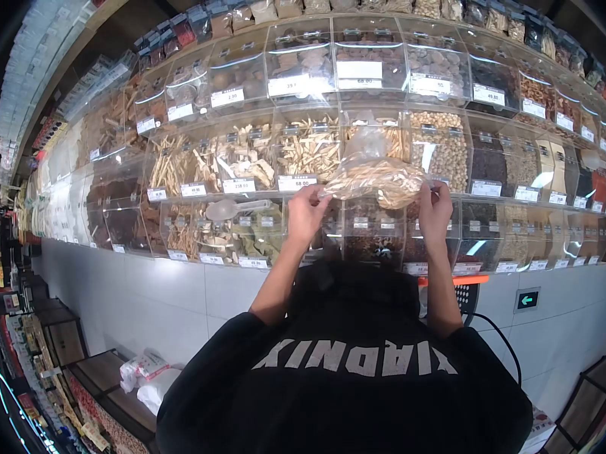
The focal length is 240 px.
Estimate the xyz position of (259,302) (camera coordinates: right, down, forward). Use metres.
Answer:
(-0.084, 0.145, 0.432)

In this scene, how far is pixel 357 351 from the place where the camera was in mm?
256

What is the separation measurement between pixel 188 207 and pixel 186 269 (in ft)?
3.403

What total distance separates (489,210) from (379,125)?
0.439 m

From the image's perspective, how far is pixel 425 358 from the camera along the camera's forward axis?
22.0cm

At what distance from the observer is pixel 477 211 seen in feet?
1.917

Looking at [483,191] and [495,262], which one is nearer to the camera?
[483,191]

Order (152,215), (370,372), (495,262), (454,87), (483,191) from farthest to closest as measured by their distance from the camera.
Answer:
(152,215), (495,262), (483,191), (454,87), (370,372)

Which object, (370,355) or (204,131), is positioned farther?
(204,131)

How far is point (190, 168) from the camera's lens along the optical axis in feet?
2.376

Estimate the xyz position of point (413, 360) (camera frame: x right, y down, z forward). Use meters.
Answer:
(0.130, 0.160, 0.223)

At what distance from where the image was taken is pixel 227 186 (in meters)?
0.630

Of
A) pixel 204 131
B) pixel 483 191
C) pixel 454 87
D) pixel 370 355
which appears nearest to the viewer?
pixel 370 355

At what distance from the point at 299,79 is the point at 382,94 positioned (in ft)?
0.666

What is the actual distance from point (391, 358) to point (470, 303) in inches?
31.08

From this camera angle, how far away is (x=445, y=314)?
1.184ft

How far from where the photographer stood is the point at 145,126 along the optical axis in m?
0.605

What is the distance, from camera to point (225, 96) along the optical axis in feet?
1.729

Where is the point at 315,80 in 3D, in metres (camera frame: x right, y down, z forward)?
(0.027, -0.354, 0.486)

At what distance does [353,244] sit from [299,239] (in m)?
0.333

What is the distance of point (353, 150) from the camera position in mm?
581

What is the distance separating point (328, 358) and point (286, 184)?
1.477 ft
